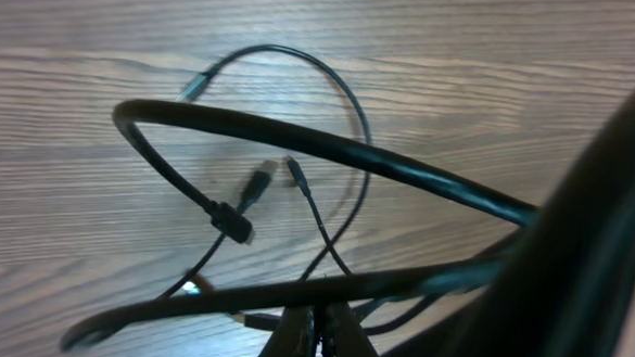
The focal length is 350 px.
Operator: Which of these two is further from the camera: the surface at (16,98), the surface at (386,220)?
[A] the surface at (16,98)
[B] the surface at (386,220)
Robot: B
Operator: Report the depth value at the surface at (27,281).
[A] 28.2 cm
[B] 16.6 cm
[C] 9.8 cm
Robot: A
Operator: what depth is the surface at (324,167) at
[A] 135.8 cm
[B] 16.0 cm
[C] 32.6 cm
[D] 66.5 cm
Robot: C
